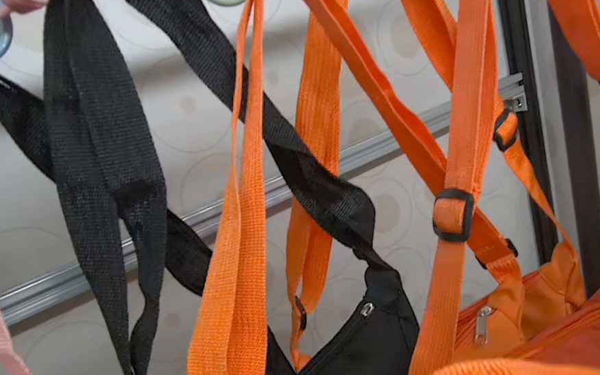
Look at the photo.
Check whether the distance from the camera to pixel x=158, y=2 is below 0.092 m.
No.
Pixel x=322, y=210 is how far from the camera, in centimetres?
29.1 cm.
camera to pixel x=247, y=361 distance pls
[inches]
8.4 in.
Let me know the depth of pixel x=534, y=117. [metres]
0.781 m.
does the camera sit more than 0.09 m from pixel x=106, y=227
Yes.
